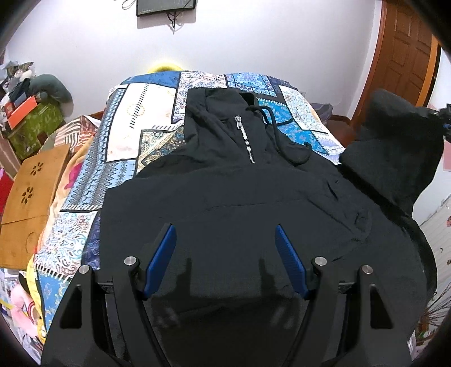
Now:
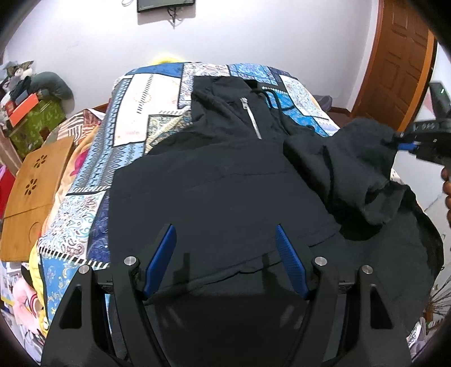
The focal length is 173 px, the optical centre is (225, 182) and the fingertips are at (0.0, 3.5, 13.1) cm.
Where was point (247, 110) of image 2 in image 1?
[240, 130]
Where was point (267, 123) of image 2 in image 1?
[261, 145]
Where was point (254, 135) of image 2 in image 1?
[247, 158]
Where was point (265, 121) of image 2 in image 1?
[259, 143]
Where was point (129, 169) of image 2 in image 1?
[119, 191]
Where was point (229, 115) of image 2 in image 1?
[222, 136]
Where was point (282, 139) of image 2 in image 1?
[276, 163]
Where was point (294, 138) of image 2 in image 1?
[289, 162]
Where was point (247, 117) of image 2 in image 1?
[240, 138]
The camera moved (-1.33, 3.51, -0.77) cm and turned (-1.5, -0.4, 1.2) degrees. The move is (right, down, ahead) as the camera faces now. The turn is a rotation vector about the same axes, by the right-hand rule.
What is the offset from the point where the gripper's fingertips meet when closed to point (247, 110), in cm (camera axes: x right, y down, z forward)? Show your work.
Same point in image 1: (240, 130)
Lens distortion: too large to triangulate
Depth by eye ≈ 31.4 cm
Right of the camera ≈ 4.1 cm
Down from the camera ≈ -13.9 cm
Offset = (right, down, depth) - fingertips = (4.1, -13.9, 31.4) - (0.0, 3.5, 13.1) = (4.1, -17.4, 18.3) cm
Between the fingers? no
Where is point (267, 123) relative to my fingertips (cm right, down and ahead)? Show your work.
Same point in image 1: (261, 145)
Lens distortion: too large to triangulate
Depth by eye ≈ 31.0 cm
Right of the camera ≈ 7.9 cm
Down from the camera ≈ -11.2 cm
Offset = (right, down, depth) - fingertips = (7.9, -11.2, 31.0) - (0.0, 3.5, 13.1) = (7.9, -14.7, 17.9) cm
Between the fingers? no
